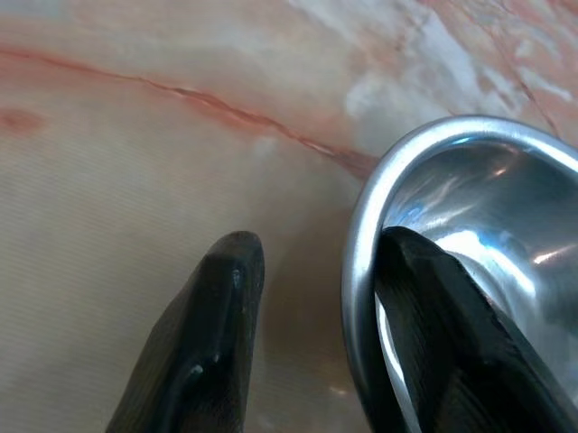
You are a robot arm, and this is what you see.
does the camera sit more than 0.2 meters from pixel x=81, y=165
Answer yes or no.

No.

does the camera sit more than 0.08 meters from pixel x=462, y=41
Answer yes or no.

Yes.

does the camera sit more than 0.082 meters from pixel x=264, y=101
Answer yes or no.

Yes.

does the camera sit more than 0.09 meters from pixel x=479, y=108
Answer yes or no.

Yes.

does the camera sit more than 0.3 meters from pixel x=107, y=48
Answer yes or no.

No.

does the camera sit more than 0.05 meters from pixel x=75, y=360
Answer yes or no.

Yes.

